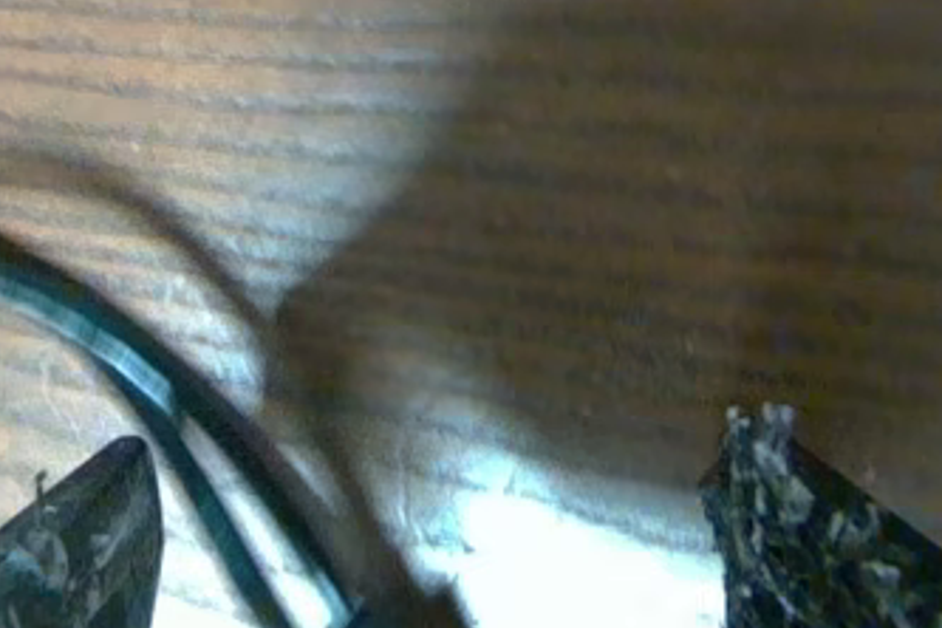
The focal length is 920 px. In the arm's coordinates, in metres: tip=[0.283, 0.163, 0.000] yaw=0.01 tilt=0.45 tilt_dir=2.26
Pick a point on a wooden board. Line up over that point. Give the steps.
Wooden board: at (609, 63)
Going straight down, the gripper lands at: (447, 487)
Gap right in the image ≈ 0.017 m
Gap up in the image ≈ 0.049 m
Image right, in the arm's axes = (cos(yaw), sin(yaw)) = (cos(0.01), sin(0.01)) = (1.000, 0.010)
Image up, in the arm's axes = (-sin(yaw), cos(yaw)) = (-0.010, 1.000)
Move = gap right × image right + gap up × image up = 0.017 × (1.000, 0.010) + 0.049 × (-0.010, 1.000) = (0.017, 0.049) m
New position = tip + move = (0.283, 0.163) + (0.017, 0.049) = (0.300, 0.212) m
Distance to move = √(0.017² + 0.049²) = 0.052 m
Lined up before moving (within 0.02 m)? 0.052 ≥ 0.02, so no
